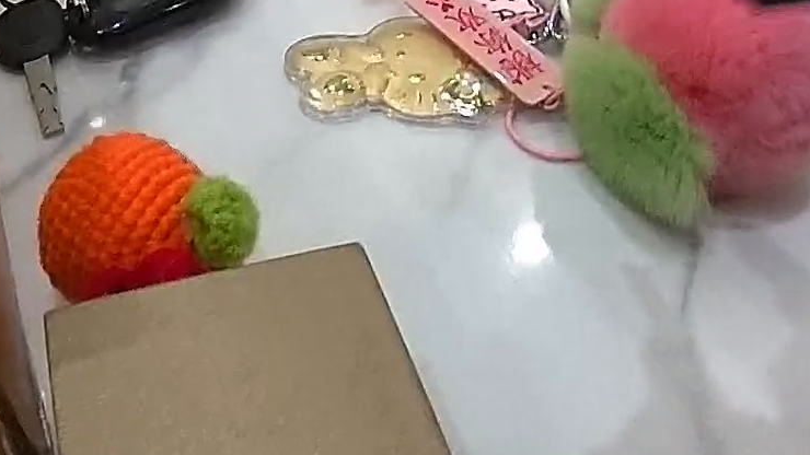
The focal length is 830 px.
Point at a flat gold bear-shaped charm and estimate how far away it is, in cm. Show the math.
Position in the image: (389, 76)
Edge pixels: (284, 62), (478, 72)
Apparent size = √((478 - 284)² + (72 - 62)²) = 194 px
Physical size ≈ 5.9 cm
Depth = focal length × physical size / apparent size = 830 × 5.9 / 194 = 25.2 cm
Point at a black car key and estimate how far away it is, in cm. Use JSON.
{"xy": [123, 8], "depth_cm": 24.8}
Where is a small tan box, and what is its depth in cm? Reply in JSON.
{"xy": [246, 446], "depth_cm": 12.0}
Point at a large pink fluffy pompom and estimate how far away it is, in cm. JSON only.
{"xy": [736, 63], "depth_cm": 18.0}
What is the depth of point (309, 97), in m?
0.235
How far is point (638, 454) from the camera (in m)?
0.167
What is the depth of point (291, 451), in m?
0.120
